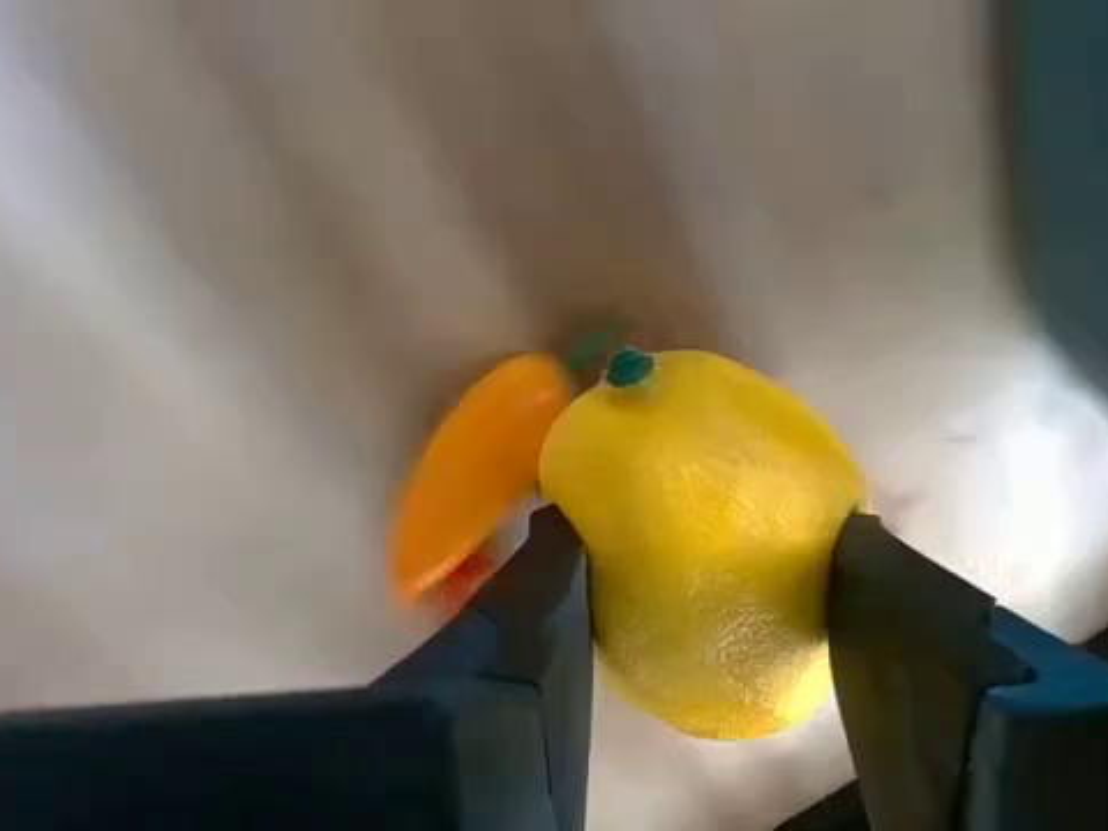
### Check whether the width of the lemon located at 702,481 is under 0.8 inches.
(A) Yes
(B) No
B

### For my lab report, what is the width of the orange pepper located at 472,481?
0.6 inches.

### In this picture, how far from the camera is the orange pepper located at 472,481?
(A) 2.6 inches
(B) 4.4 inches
B

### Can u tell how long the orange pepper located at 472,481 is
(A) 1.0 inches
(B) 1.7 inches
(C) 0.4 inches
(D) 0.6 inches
B

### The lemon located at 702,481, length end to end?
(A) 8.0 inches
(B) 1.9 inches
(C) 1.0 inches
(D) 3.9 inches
B

